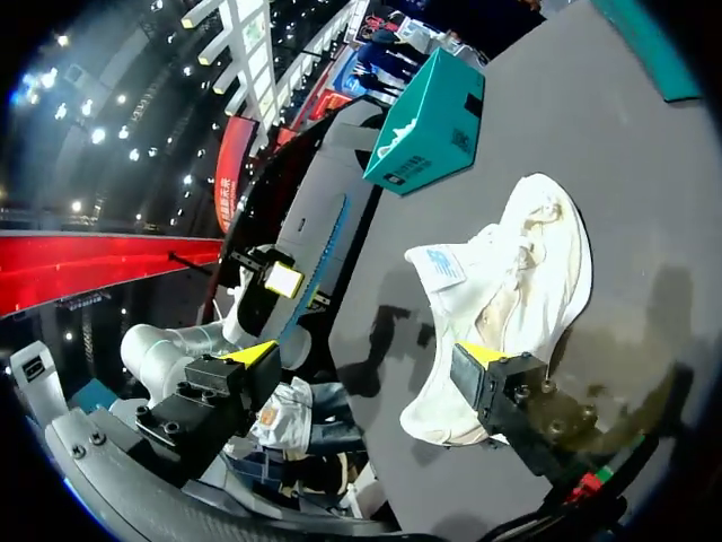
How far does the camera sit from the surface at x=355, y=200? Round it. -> about 2.7 m
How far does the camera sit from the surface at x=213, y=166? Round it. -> about 4.8 m
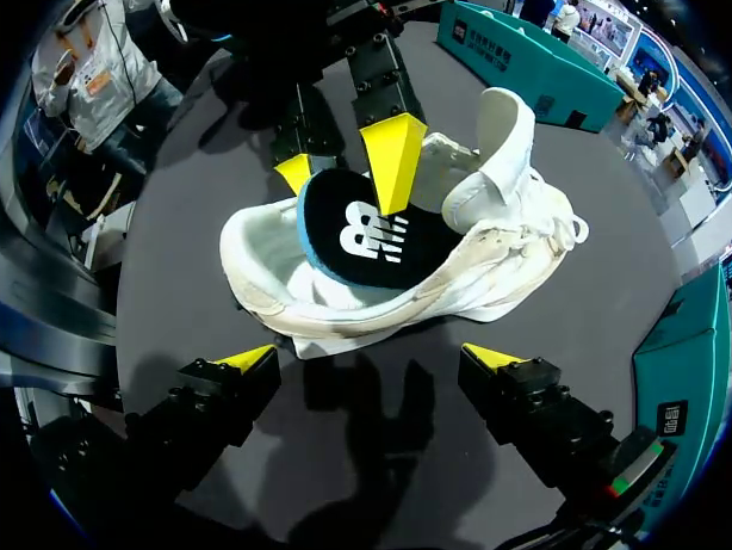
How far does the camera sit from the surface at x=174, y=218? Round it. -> about 0.2 m
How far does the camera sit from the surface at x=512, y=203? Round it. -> about 0.1 m
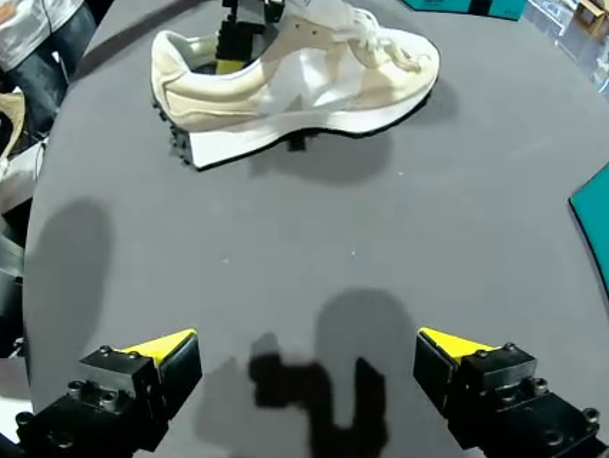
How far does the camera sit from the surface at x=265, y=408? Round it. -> about 0.2 m
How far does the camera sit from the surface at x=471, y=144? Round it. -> about 0.3 m
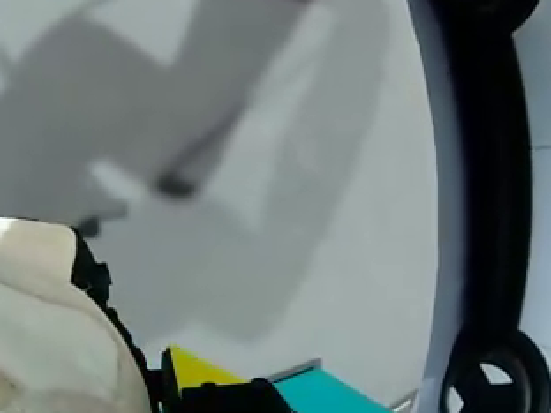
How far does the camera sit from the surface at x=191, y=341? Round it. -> about 0.3 m
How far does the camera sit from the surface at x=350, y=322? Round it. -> about 0.5 m
